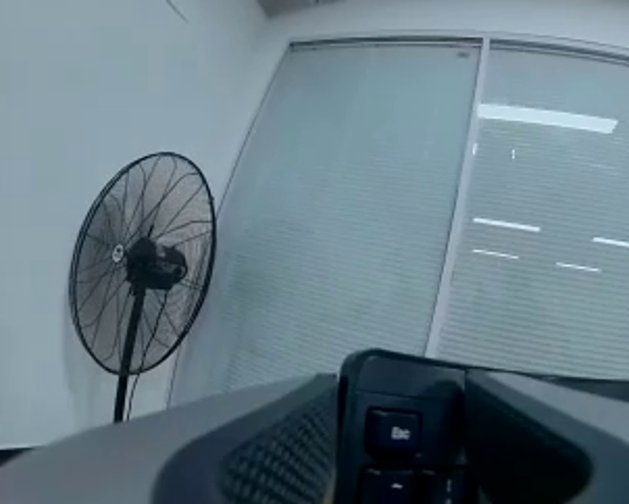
How far back from the lens is the standing fan located at column 142, row 269? No need to be exact.
Answer:
about 1098 mm
Is it the case that the spot at column 325, row 300 is closer to the camera than the spot at column 482, row 292? Write 1 for yes and 0 for no.
Answer:
0
Give me the range from the camera to the spot at column 315, row 290. No need to be exact.
Answer:
about 1201 mm
how far away is the spot at column 367, row 1 from the camera in this shot
No need to be exact.
Answer:
about 1418 mm
